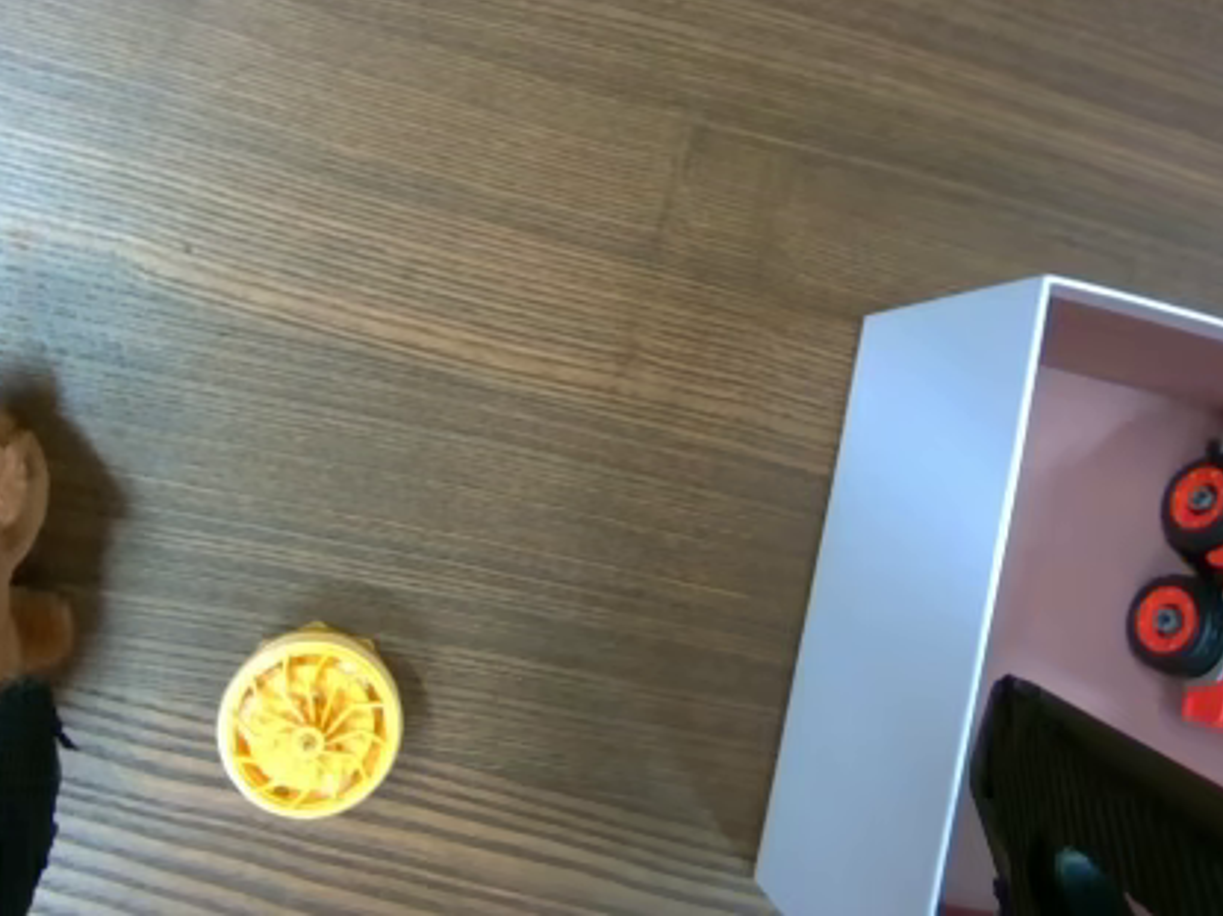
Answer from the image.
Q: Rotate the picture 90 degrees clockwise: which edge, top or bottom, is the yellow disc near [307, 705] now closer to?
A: Top.
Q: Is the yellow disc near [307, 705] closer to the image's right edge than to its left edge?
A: No.
